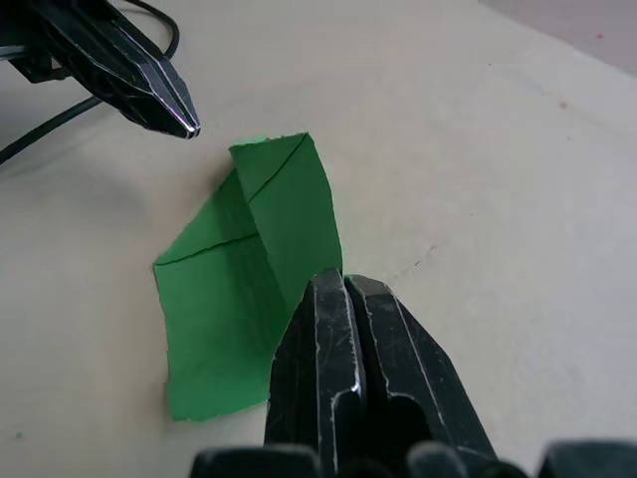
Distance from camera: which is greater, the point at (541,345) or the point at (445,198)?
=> the point at (445,198)
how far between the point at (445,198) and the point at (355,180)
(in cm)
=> 4.4 centimetres
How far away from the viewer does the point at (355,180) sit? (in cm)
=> 19.4 centimetres
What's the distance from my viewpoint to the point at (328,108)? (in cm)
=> 23.1 centimetres
